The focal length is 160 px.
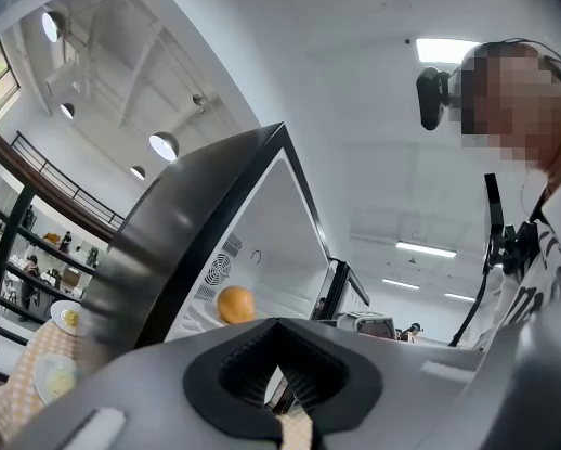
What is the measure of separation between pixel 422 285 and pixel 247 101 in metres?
8.47

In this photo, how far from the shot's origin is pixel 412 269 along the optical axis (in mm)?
5177

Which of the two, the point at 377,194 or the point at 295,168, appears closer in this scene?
the point at 295,168

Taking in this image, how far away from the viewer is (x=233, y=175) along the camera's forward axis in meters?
0.17

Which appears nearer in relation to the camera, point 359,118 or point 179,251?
point 179,251

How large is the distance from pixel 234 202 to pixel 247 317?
0.778ft

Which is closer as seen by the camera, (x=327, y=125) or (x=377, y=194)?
(x=327, y=125)

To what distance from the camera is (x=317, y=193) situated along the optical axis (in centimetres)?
270.5

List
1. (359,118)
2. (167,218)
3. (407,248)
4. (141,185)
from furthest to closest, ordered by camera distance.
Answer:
(141,185) > (407,248) > (359,118) > (167,218)

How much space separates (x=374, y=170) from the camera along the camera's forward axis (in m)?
3.32

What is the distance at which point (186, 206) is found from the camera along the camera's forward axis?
17.1cm

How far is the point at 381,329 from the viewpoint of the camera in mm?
250

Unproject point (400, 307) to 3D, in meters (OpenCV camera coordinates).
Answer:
(5.113, 3.392, 5.487)

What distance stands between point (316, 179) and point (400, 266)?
217.68 inches

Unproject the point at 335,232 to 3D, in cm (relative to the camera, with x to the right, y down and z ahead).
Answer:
(131.2, 17.0, 380.4)

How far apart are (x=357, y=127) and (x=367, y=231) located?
131.95 inches

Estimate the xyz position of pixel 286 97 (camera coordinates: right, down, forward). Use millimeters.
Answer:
(73, -1559, 1739)

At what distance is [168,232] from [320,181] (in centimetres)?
279.4

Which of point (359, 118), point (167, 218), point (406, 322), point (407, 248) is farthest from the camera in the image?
point (406, 322)

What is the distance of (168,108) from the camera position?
2955mm

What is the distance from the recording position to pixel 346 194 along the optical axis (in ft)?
13.54

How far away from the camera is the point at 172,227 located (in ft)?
0.52

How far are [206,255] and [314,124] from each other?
283.2 cm
